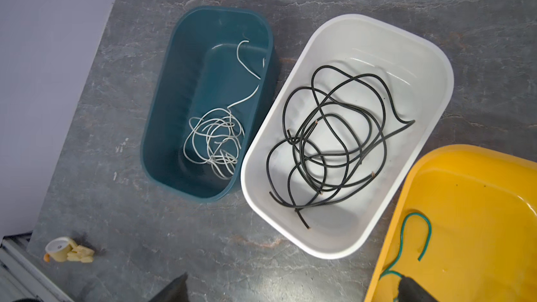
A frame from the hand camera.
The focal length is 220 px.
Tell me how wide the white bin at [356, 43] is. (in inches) 6.4 inches
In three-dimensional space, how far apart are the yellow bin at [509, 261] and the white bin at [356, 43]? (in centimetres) 29.2 centimetres
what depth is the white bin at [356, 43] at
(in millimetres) 273 millimetres
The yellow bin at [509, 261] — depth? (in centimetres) 23.9 centimetres
